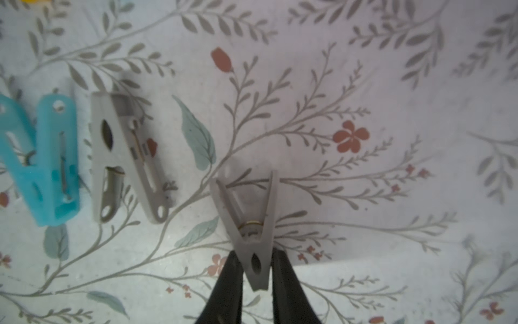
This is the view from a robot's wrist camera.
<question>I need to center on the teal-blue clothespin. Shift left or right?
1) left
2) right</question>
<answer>1)</answer>
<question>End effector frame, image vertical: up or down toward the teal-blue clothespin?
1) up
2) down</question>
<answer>1)</answer>
